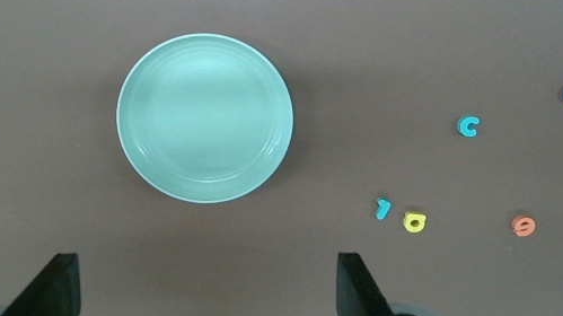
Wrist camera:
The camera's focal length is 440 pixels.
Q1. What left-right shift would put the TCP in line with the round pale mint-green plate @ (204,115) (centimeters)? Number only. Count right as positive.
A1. -2.8

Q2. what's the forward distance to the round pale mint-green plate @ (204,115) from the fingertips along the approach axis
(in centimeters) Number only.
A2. 34.9

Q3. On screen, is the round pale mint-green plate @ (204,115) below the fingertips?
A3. no

